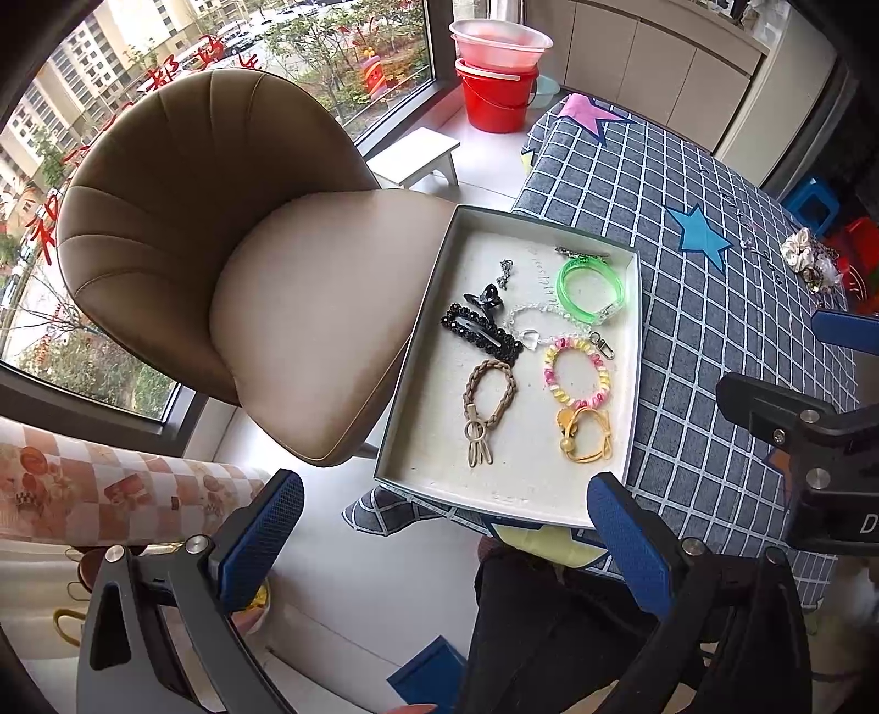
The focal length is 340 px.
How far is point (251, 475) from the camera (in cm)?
76.8
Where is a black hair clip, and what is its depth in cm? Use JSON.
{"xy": [462, 321], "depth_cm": 32.9}
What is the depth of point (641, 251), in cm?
35.3
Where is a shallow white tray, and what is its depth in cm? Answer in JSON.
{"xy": [529, 481], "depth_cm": 28.9}
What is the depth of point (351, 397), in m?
0.45
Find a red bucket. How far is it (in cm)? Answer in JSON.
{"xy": [495, 100], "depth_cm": 100.2}
